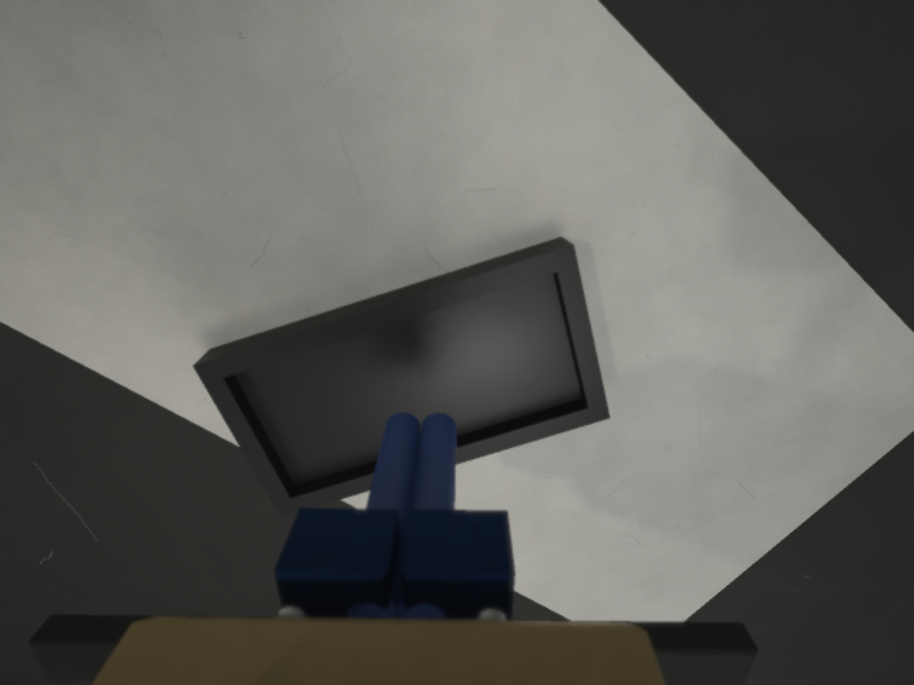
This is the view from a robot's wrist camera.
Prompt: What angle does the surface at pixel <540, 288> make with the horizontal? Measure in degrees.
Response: 0

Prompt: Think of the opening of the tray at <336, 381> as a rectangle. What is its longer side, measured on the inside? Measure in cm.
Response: 12.1

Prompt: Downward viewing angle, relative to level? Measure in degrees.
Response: 67

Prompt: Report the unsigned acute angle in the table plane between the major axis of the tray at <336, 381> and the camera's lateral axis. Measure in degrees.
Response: 17

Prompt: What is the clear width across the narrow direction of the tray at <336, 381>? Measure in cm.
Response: 5.6

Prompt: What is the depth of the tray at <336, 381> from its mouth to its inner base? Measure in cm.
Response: 0.8

